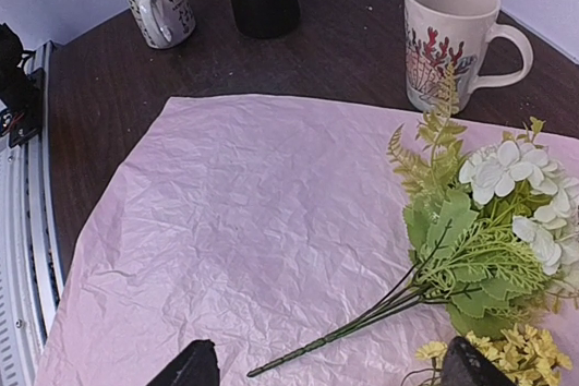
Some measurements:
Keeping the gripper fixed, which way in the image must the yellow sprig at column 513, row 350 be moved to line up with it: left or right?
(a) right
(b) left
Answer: b
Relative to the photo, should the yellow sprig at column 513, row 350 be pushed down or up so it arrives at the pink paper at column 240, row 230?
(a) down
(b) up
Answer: b
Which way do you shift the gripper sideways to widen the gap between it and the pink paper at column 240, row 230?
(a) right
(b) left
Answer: a
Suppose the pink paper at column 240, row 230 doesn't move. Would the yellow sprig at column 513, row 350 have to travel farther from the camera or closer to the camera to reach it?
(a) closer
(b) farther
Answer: b
